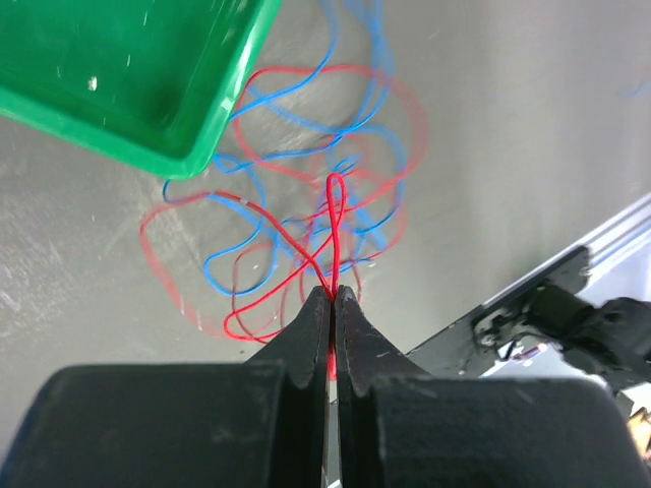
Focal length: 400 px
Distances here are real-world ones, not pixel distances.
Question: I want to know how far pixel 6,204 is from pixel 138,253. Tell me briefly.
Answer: About 7.7 cm, straight-line.

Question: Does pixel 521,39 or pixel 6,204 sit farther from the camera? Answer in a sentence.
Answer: That's pixel 521,39.

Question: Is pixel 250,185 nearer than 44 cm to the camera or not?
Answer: Yes

